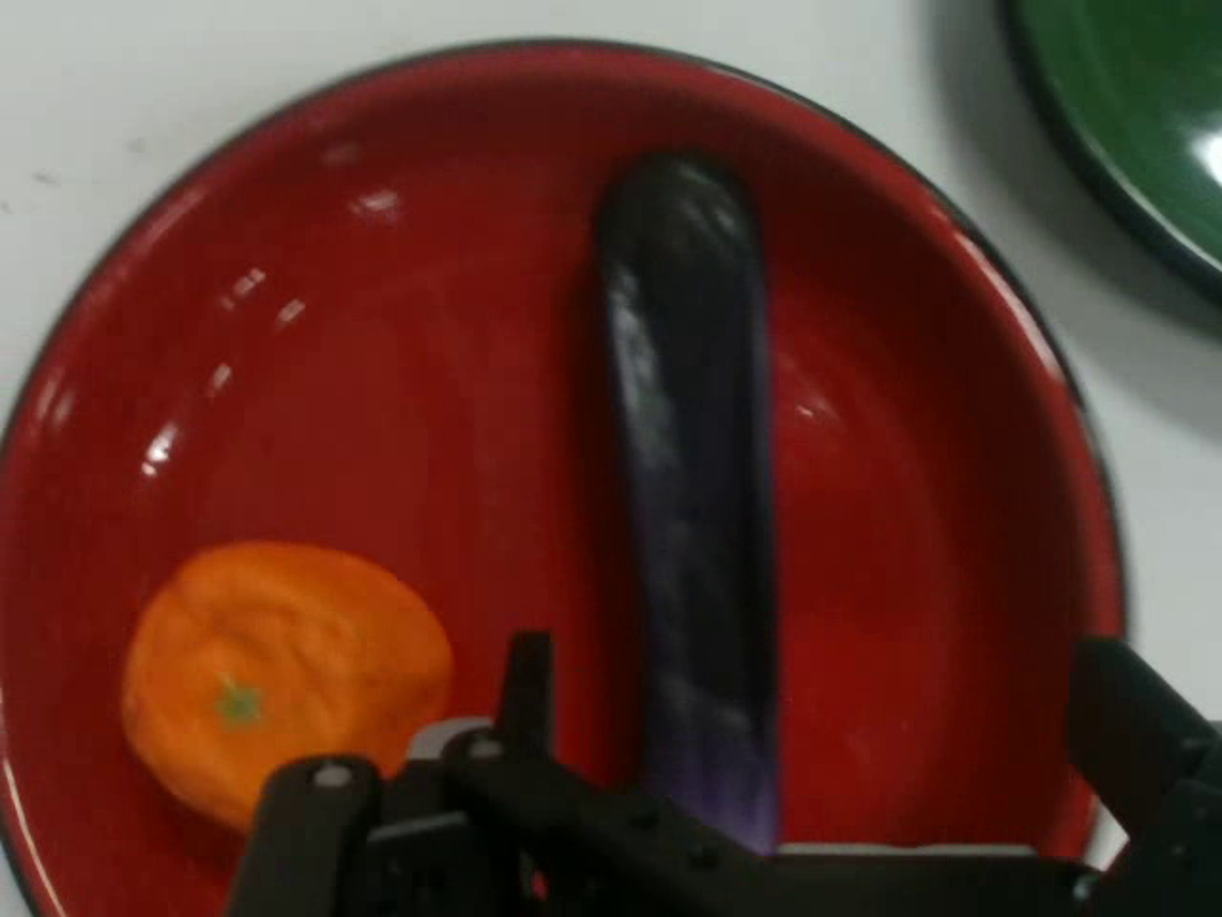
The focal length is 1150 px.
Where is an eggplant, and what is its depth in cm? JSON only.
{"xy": [692, 497], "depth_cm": 25.3}
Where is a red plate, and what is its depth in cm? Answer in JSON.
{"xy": [384, 344], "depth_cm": 29.0}
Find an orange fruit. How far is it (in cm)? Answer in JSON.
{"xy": [289, 669], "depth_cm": 24.4}
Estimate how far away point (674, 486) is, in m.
0.254
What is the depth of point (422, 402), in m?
0.287
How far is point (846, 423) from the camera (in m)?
0.276
